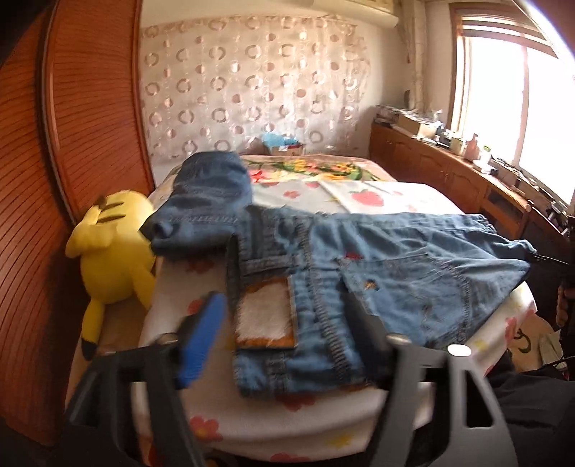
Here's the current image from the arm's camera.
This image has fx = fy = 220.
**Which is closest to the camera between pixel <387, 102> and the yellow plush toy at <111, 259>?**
The yellow plush toy at <111, 259> is closest.

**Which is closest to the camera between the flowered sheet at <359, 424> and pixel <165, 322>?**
The flowered sheet at <359, 424> is closest.

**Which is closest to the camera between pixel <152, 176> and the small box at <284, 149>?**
Pixel <152, 176> is closest.

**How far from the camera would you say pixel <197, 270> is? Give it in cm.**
28.3 cm or so.

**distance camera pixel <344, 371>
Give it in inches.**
Pixel <344, 371> sits about 5.9 in away.

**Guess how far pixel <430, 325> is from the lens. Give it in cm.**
About 18.6 cm.

